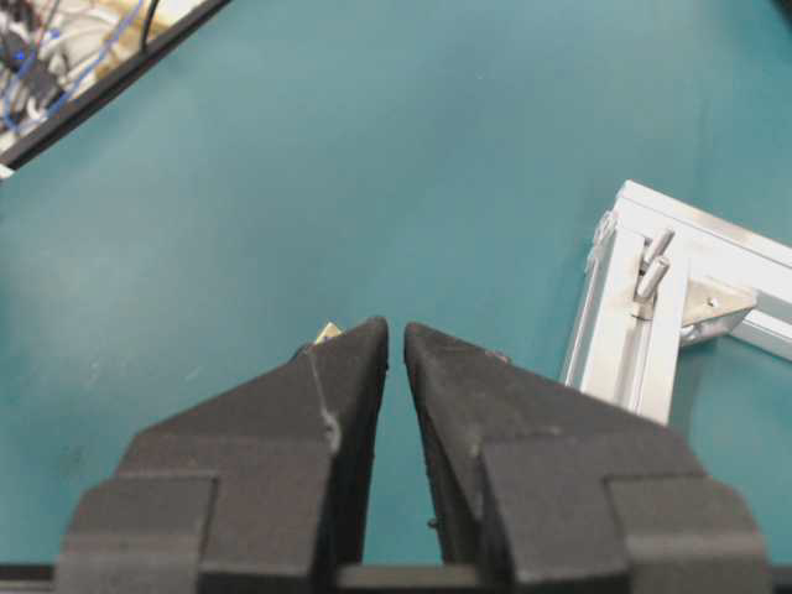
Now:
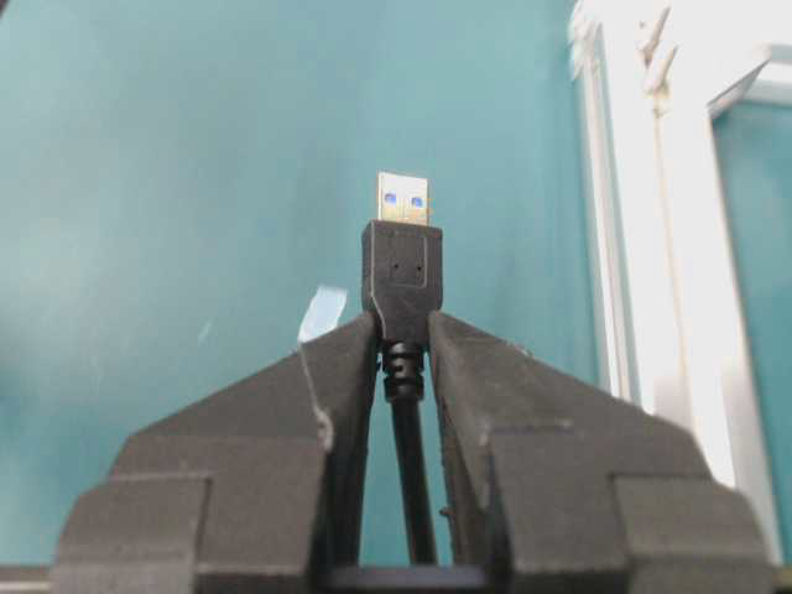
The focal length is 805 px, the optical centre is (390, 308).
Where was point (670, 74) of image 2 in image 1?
[659, 289]
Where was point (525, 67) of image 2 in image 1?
[545, 251]
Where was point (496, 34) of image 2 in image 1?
[531, 218]
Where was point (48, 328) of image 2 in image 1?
[69, 330]
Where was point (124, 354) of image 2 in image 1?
[120, 370]
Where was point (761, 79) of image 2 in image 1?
[747, 320]
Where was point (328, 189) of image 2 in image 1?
[340, 296]
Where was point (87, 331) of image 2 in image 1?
[98, 342]
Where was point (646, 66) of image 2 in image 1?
[639, 276]
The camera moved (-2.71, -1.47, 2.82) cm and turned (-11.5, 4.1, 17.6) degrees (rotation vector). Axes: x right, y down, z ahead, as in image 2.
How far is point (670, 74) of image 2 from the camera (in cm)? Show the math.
Match in image 1: (659, 289)
Lens distortion: small
With the camera's turn undone = (659, 289) rotated by (11.5, -4.1, -17.6) degrees = (562, 55)
Shift in x = 562 - 670 = -108 px
Pixels from centre = 562 - 390 = 172 px
Depth = (focal length × move right - pixels from centre × move ahead) / shift = (805 × (-2.71) - 172 × 2.82) / (-108) = (-2181.55 - 485.04) / (-108) = -2666.59 / (-108) = 24.7 cm
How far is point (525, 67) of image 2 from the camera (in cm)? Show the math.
Match in image 1: (545, 251)
Lens distortion: small
With the camera's turn undone = (545, 251) rotated by (11.5, -4.1, -17.6) degrees = (441, 50)
Shift in x = 441 - 525 = -84 px
Pixels from centre = 441 - 390 = 51 px
Depth = (focal length × move right - pixels from centre × move ahead) / shift = (805 × (-2.71) - 51 × 2.82) / (-84) = (-2181.55 - 143.82) / (-84) = -2325.37 / (-84) = 27.7 cm
